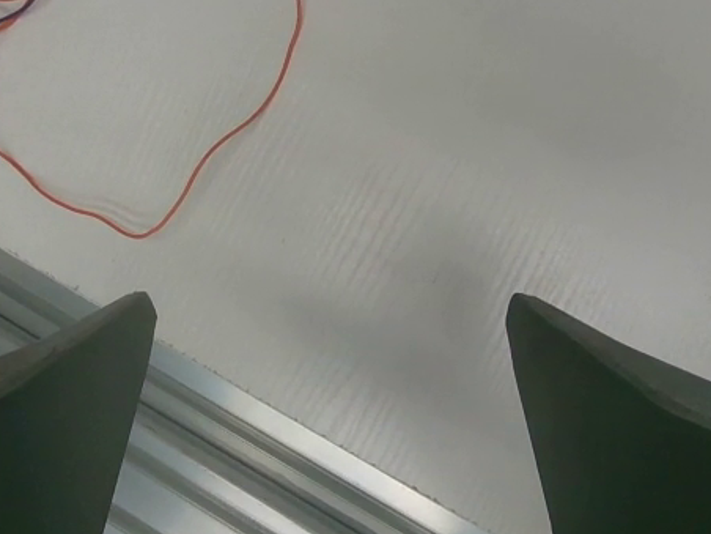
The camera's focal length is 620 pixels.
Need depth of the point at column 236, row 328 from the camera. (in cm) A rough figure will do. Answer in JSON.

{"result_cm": 30}

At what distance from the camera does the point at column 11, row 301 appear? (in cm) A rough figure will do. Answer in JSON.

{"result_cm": 31}

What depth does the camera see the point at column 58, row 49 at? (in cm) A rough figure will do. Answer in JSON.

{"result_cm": 30}

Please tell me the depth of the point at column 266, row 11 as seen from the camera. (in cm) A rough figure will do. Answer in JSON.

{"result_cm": 29}

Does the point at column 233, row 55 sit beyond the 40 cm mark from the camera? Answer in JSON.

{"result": false}

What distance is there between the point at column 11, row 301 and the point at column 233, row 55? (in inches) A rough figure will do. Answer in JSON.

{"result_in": 7}

